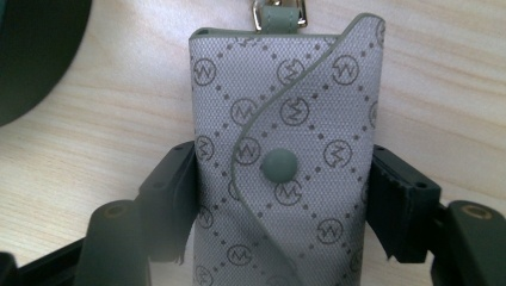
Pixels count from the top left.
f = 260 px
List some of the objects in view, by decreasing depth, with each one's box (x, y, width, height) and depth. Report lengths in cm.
- dark green round object: [0, 0, 92, 126]; 8.8 cm
- dark green round object: [261, 148, 36, 36]; 7.6 cm

